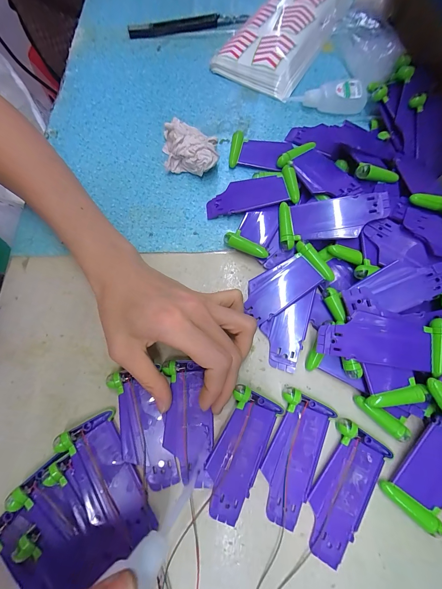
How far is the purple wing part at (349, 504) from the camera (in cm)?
18.9
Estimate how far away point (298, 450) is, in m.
0.19
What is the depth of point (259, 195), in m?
0.25
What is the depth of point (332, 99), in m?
0.28
